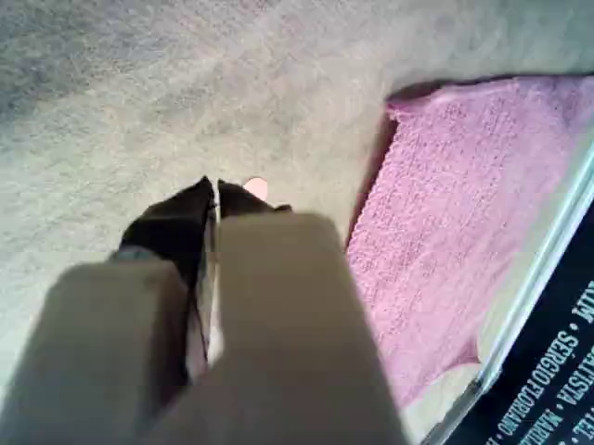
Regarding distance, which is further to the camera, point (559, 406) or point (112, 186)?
point (559, 406)

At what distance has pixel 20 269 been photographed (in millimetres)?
90

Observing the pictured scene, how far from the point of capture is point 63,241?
94 mm

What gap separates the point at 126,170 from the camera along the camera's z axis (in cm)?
9.5

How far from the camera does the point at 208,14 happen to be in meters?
0.09

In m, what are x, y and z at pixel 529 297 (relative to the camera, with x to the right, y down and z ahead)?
(0.330, 0.087, 0.631)

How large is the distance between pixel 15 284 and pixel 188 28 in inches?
2.26

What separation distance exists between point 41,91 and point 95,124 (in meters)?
0.01

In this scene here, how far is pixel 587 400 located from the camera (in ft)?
2.40

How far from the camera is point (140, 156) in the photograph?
0.10 meters

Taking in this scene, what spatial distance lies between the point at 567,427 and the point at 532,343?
166 mm

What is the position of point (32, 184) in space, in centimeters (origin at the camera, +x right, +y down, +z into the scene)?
(-4.2, -0.8, 8.3)

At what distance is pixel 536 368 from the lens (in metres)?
0.77

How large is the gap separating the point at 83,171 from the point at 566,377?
2.762 feet

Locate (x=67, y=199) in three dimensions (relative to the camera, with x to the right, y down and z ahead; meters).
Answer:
(-0.038, -0.006, 0.089)

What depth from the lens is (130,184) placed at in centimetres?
9.7

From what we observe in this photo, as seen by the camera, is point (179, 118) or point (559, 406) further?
point (559, 406)

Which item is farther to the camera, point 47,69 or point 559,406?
point 559,406

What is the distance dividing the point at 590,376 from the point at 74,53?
0.83 m

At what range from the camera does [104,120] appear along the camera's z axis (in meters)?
0.09
